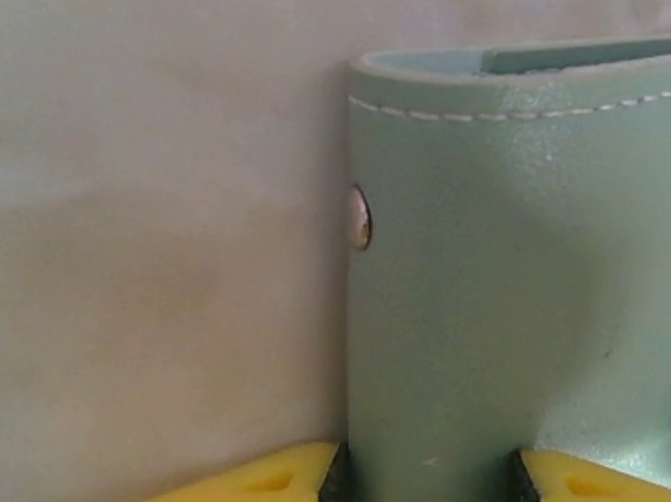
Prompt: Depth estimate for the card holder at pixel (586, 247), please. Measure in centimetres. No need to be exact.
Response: 8 centimetres

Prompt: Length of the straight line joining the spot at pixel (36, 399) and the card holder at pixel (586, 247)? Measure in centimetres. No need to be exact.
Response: 6 centimetres

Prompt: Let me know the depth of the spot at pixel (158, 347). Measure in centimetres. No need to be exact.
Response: 8 centimetres

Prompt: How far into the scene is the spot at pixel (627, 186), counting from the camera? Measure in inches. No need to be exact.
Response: 3 inches

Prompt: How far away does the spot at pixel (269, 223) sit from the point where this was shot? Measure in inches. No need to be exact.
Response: 3 inches

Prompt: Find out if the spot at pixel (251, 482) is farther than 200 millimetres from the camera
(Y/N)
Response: N

